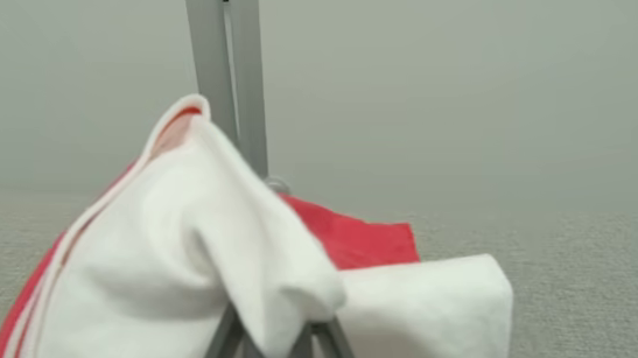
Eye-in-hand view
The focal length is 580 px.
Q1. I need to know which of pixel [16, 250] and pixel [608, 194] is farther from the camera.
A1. pixel [608, 194]

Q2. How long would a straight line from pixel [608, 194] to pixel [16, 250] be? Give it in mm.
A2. That's roughly 583 millimetres.

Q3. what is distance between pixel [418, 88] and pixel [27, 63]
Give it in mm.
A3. About 449 millimetres.

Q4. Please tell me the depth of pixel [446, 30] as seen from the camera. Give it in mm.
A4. The depth is 594 millimetres.

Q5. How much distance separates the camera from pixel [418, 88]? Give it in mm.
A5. I'd estimate 622 millimetres.

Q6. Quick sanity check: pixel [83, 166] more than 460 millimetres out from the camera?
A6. Yes

